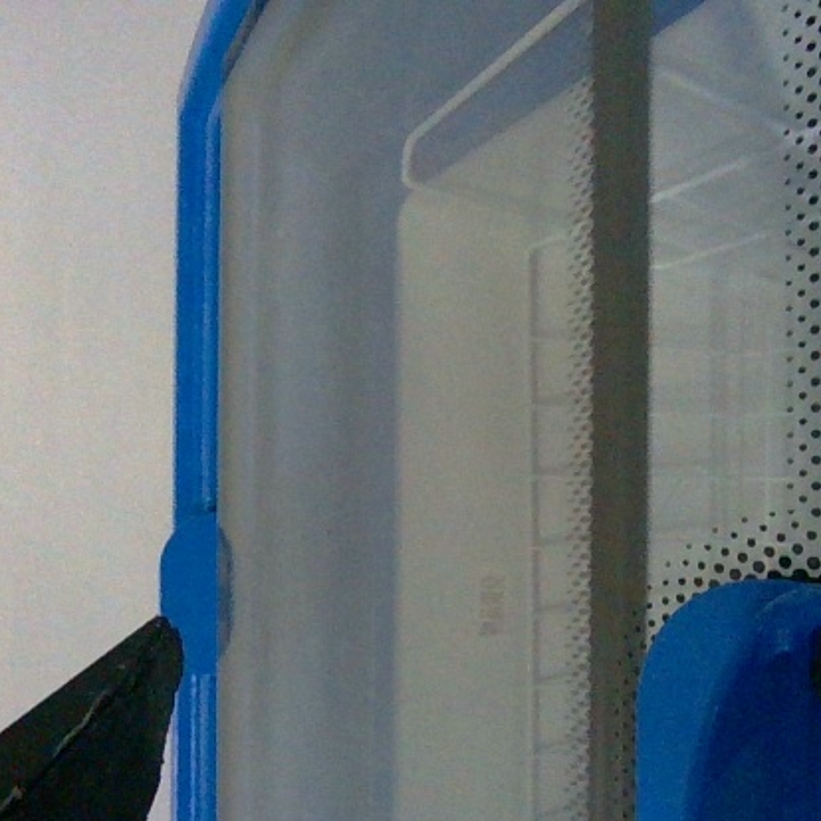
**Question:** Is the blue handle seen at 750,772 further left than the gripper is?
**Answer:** No

